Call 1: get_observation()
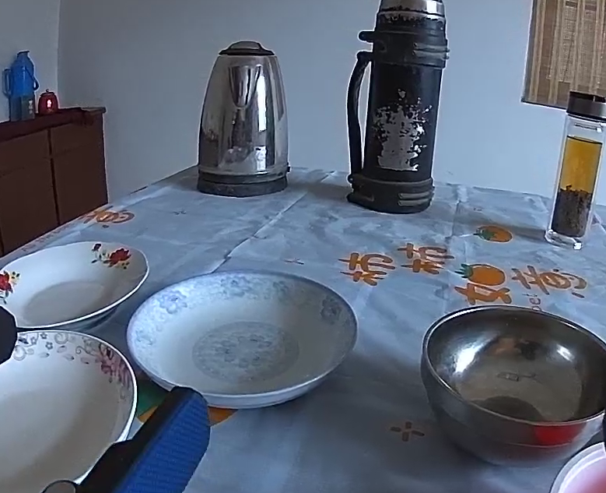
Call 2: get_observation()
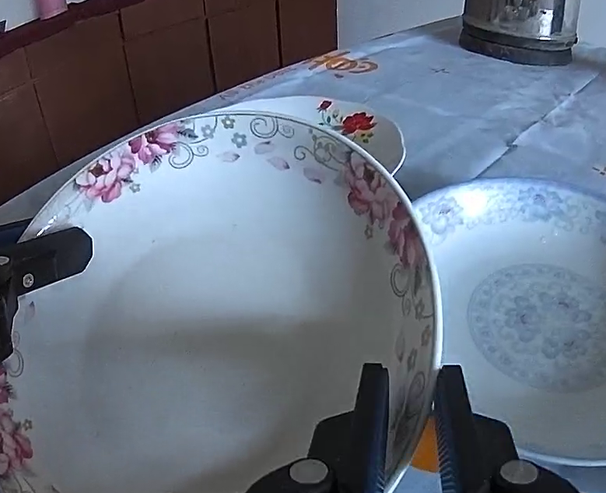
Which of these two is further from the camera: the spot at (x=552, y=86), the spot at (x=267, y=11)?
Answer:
The spot at (x=267, y=11)
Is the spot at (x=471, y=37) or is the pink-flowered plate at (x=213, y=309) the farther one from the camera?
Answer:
The spot at (x=471, y=37)
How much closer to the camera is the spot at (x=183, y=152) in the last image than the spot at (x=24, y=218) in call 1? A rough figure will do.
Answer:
1.9 m
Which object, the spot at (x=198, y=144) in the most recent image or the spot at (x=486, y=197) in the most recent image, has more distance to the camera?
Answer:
The spot at (x=486, y=197) in the most recent image
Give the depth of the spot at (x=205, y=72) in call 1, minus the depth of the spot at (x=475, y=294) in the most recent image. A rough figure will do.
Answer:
1.9 m
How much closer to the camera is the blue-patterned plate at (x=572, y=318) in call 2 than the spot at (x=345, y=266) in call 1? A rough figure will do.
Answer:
0.3 m
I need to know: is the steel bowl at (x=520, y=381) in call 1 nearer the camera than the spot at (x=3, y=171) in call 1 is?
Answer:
Yes
